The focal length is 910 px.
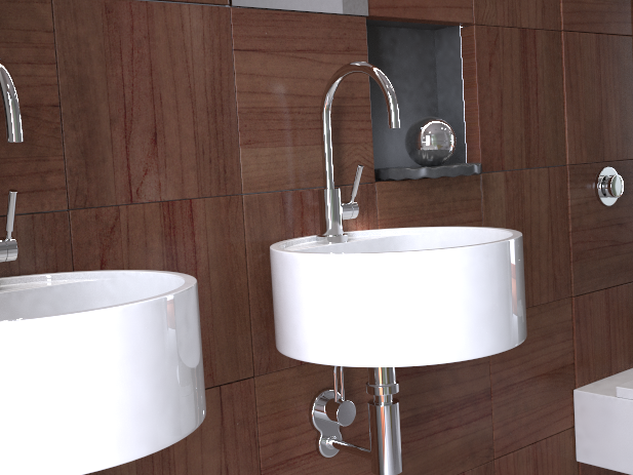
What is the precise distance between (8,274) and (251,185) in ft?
1.46

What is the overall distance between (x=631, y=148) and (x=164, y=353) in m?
1.69

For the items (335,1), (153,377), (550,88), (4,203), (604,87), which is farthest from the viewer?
(604,87)

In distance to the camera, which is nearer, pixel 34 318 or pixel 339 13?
pixel 34 318

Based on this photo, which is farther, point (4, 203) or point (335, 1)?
point (335, 1)

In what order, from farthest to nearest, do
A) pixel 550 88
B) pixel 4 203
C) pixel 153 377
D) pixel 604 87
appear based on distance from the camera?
pixel 604 87, pixel 550 88, pixel 4 203, pixel 153 377

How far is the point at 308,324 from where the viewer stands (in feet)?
4.50

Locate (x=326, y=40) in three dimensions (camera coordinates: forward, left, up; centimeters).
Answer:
(167, -2, 36)

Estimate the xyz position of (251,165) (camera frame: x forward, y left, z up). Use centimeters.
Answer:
(157, 11, 12)

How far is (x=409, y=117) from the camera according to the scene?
198cm

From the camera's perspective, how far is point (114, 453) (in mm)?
957

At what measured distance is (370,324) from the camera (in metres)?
1.32

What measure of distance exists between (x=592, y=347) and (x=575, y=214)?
34cm

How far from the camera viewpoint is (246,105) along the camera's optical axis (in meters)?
1.56

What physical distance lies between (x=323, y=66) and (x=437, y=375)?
69cm

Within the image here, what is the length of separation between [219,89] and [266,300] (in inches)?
14.7

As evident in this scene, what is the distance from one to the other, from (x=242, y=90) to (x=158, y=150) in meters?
0.20

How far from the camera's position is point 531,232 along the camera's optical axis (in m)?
2.08

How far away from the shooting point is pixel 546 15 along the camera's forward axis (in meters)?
2.10

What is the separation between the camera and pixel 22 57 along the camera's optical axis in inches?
51.3

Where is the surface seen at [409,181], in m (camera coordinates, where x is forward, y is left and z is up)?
(1.82, -0.19, 0.11)

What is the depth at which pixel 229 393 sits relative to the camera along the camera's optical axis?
155 centimetres

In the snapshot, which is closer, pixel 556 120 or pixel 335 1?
pixel 335 1
